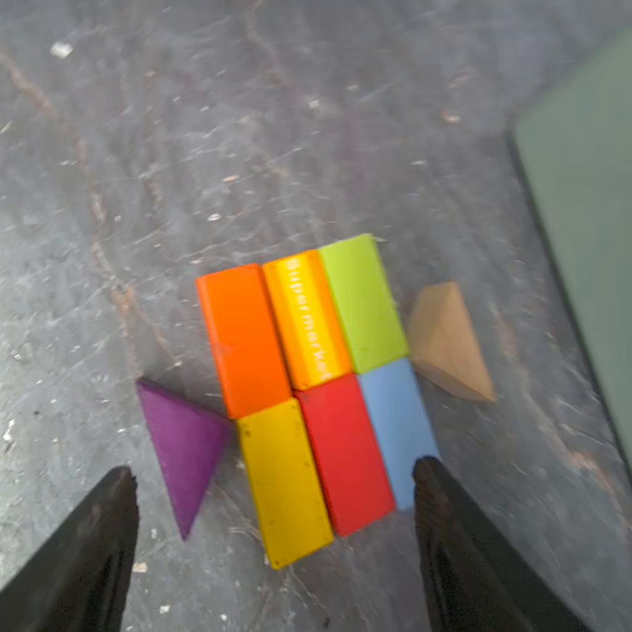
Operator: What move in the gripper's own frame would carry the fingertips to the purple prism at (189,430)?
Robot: Left 3.3 cm, down 3.9 cm, forward 5.6 cm.
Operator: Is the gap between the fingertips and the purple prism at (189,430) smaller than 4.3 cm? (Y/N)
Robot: N.
